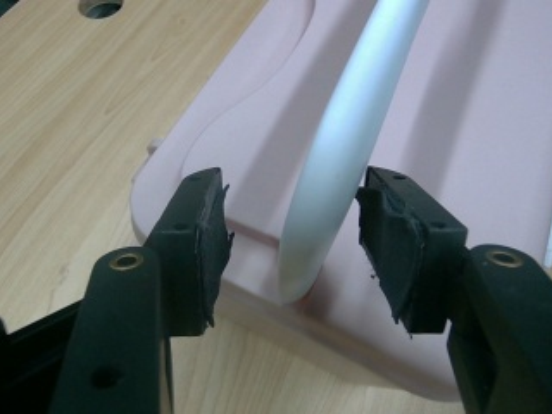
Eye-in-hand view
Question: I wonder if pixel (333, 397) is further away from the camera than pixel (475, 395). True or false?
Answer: true

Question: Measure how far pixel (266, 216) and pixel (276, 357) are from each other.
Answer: 14.2 cm

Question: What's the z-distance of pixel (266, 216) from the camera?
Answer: 15.8 cm

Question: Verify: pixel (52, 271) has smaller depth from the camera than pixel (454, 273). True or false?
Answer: false

